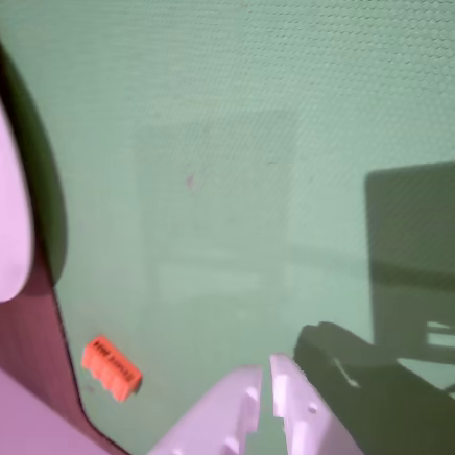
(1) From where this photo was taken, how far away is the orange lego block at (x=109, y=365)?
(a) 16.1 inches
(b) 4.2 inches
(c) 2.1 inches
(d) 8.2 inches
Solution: (d) 8.2 inches
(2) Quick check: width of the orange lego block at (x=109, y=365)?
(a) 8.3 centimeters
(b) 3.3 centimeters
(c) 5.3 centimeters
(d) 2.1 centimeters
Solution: (d) 2.1 centimeters
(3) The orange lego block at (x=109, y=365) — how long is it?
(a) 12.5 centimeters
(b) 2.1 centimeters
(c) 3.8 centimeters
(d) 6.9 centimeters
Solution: (c) 3.8 centimeters
